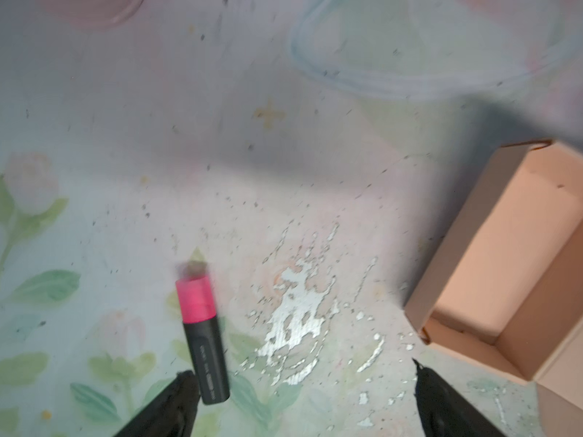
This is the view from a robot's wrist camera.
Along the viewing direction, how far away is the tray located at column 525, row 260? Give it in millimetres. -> 210 millimetres or so.
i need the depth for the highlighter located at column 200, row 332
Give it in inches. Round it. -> Estimated at 8 inches.
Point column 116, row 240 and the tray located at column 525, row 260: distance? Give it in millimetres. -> Approximately 357 millimetres.
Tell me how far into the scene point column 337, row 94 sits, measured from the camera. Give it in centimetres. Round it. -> The camera is 21 centimetres from point column 337, row 94.
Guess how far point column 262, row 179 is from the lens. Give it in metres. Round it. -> Its depth is about 0.21 metres.
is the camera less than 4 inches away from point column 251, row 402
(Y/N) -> N
